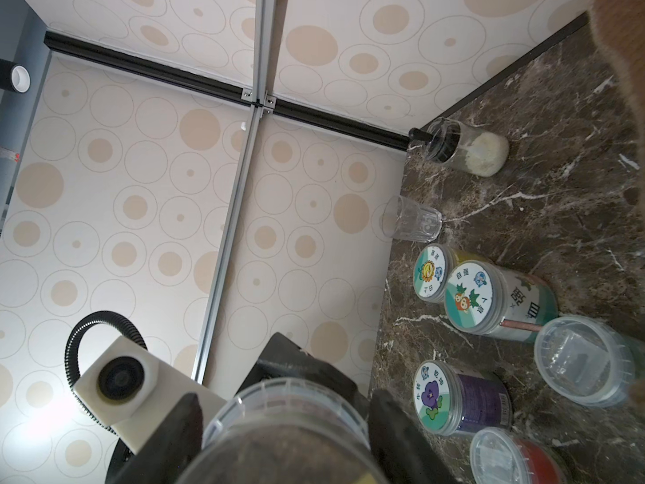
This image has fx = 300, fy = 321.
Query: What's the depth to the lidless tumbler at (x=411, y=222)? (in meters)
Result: around 0.605 m
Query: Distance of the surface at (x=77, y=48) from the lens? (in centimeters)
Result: around 64.1 cm
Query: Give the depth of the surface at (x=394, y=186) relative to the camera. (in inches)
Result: around 34.9 in
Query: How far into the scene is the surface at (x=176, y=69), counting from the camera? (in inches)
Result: around 27.7 in
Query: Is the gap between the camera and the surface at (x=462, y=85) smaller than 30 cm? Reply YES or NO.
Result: NO
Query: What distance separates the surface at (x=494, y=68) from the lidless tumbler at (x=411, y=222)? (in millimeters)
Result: around 296 mm
